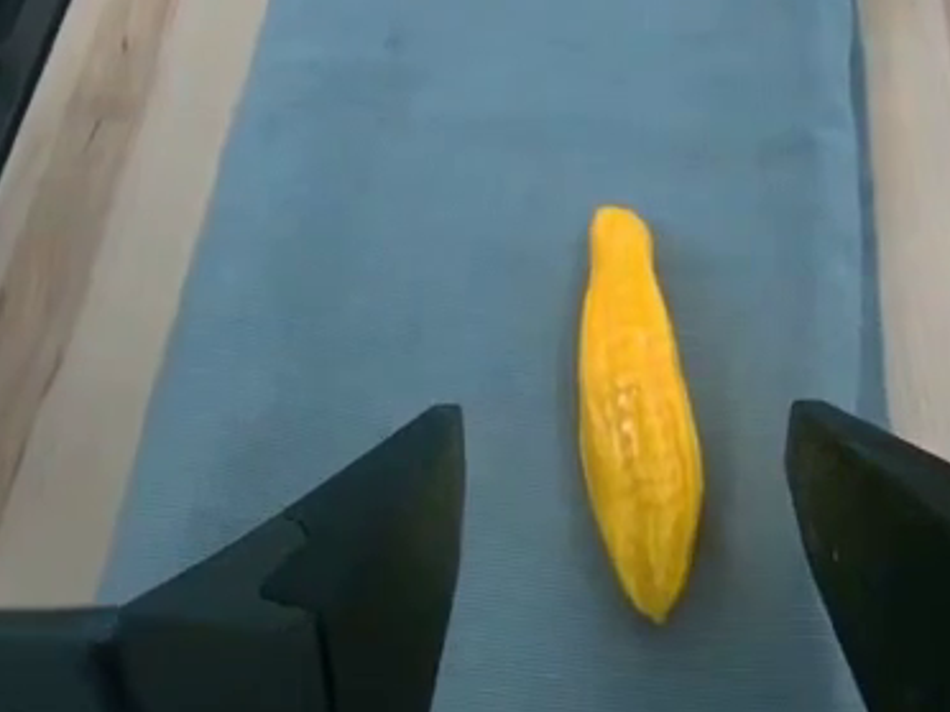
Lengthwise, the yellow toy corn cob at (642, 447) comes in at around 2.5 inches.
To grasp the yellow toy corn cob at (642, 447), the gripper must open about 0.7 inches.
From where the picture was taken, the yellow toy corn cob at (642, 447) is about 4.7 inches away.
